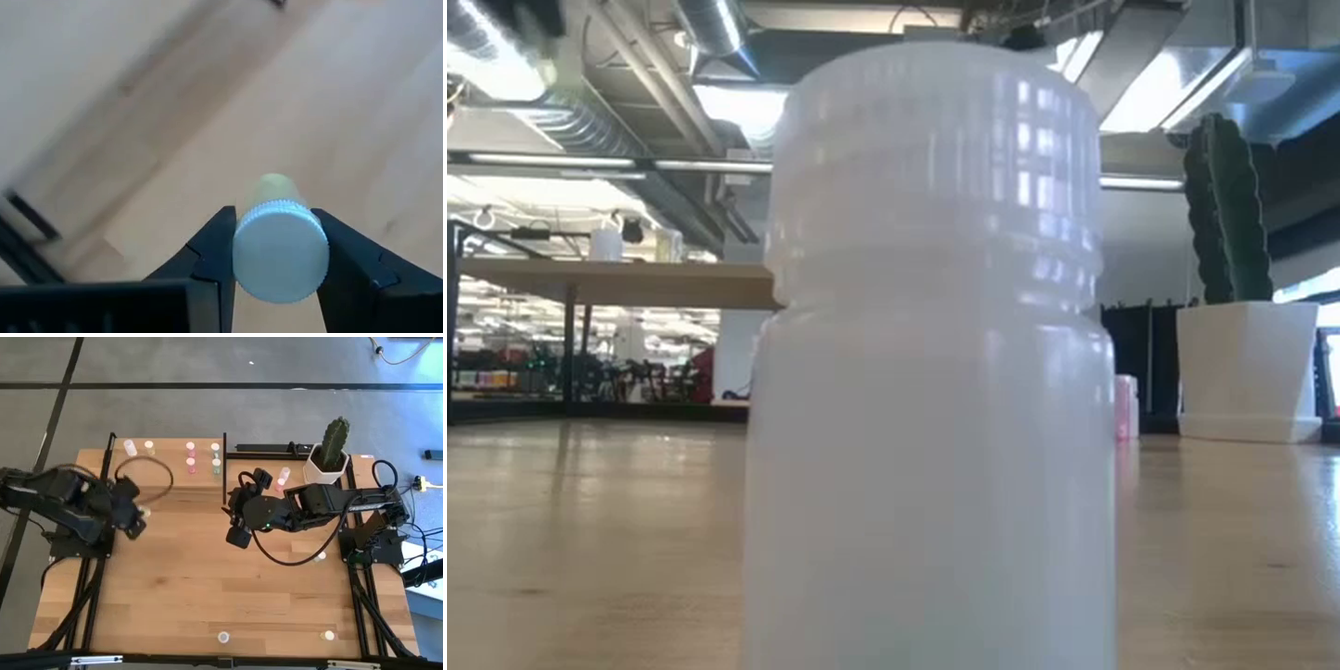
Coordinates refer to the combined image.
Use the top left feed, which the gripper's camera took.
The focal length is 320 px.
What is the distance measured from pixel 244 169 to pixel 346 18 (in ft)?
0.790

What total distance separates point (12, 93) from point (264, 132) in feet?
0.806

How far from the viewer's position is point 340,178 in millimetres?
370

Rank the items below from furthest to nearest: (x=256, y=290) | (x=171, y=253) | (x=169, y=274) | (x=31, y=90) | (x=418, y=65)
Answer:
(x=418, y=65) > (x=171, y=253) > (x=31, y=90) > (x=256, y=290) > (x=169, y=274)

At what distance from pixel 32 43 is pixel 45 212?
197 mm

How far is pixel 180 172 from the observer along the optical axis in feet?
1.231

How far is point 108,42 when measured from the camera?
246 millimetres

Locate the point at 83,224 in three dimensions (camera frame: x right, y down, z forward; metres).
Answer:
(-0.153, 0.065, 0.368)

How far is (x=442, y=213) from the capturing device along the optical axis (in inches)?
14.14

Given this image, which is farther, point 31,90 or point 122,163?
point 122,163

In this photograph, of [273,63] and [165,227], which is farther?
[273,63]

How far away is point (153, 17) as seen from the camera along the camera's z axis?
249mm

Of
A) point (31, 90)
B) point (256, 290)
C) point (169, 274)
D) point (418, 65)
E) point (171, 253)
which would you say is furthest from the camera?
point (418, 65)

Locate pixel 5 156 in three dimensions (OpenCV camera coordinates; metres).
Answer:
(-0.149, -0.006, 0.232)

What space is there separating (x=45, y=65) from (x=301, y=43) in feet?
0.948

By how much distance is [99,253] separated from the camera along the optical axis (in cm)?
36.2

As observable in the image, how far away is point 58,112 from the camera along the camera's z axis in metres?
0.238

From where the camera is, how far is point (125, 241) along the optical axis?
364mm

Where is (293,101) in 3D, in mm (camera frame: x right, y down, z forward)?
(89, -79, 387)

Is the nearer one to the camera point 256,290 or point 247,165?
point 256,290

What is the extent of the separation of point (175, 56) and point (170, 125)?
0.087 metres

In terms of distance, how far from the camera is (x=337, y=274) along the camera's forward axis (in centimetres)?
8.0

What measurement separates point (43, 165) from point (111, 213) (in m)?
0.098
